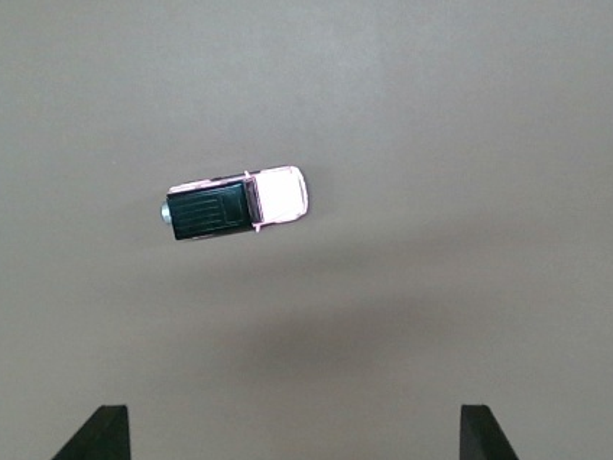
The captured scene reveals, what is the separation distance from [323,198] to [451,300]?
0.17 meters

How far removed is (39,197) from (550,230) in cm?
50.3

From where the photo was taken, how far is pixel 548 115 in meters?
0.53

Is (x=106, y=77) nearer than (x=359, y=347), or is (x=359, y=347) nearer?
(x=106, y=77)

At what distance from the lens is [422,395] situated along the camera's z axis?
579 mm

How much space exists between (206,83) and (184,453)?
0.38m

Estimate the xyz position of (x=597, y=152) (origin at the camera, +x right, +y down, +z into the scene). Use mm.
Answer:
(285, -76, 531)

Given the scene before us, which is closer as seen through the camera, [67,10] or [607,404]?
[67,10]

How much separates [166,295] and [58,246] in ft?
0.38

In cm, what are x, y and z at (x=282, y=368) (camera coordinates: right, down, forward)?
(-2.4, 14.0, 57.8)

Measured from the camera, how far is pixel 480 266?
55.4 cm

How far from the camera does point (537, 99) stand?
524 millimetres

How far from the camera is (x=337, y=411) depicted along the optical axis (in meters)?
0.58

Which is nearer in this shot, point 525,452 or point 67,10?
point 67,10

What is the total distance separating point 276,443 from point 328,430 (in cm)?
5.6

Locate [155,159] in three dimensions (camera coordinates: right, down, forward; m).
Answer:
(-0.146, -0.068, 0.546)

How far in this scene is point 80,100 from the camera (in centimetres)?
53.7

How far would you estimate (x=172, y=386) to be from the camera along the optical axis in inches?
23.04

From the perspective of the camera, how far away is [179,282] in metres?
0.57

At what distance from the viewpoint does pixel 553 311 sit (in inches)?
22.03

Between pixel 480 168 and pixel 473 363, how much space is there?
199mm
